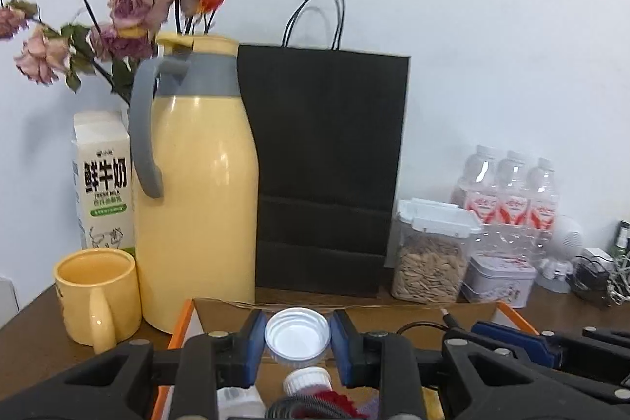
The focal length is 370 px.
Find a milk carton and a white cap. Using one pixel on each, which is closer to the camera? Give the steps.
Milk carton: at (102, 155), depth ≈ 40.3 cm
White cap: at (297, 335), depth ≈ 12.9 cm
Compare the depths: 12.9 < 40.3
Closer: white cap
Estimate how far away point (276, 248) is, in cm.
49.3
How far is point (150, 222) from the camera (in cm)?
33.7
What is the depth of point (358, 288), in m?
0.498
